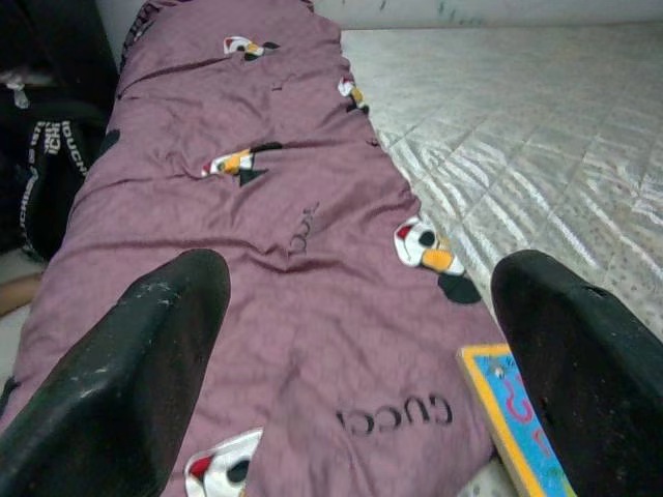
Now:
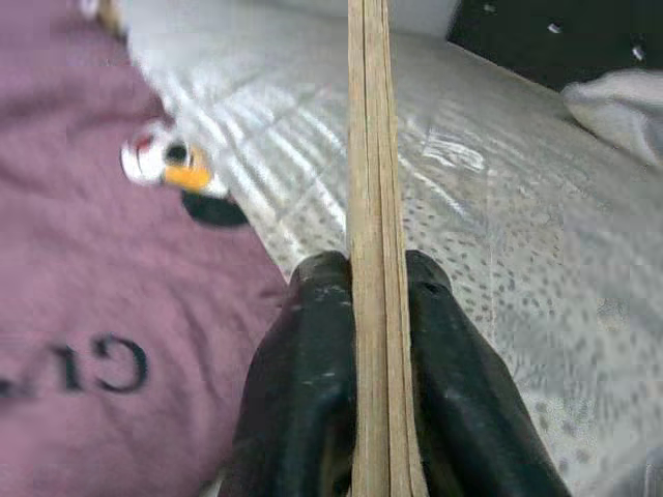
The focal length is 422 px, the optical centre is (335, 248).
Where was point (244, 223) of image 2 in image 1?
[480, 299]
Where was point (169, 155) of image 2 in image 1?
[423, 241]
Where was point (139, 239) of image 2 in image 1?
[420, 316]
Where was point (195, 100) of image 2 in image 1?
[424, 168]
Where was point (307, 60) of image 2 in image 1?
[512, 98]
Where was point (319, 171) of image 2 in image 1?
[530, 239]
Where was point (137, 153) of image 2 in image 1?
[403, 240]
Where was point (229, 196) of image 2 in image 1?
[464, 271]
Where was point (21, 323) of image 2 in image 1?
[387, 378]
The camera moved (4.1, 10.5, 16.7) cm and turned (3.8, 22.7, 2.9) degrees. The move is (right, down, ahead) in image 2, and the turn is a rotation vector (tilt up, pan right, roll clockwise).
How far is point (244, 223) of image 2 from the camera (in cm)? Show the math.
Same point in image 1: (480, 299)
Lens distortion: small
With the camera's turn undone = (480, 299) rotated by (-3.8, -22.7, -2.9) degrees = (311, 322)
Shift in y = 322 - 223 = 99 px
Pixels from centre = 322 - 248 = 74 px
Depth = (focal length * move down - pixels from centre * move ahead) / shift = (422 * 10.5 - 74 * 16.7) / 99 = (4431 - 1235.8) / 99 = 3195.2 / 99 = 32.3 cm
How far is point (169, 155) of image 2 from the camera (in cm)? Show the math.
Same point in image 1: (423, 241)
Lens distortion: small
With the camera's turn undone = (423, 241) rotated by (-3.8, -22.7, -2.9) degrees = (254, 269)
Shift in y = 269 - 155 = 114 px
Pixels from centre = 269 - 248 = 21 px
Depth = (focal length * move down - pixels from centre * move ahead) / shift = (422 * 10.5 - 21 * 16.7) / 114 = (4431 - 350.7) / 114 = 4080.3 / 114 = 35.8 cm
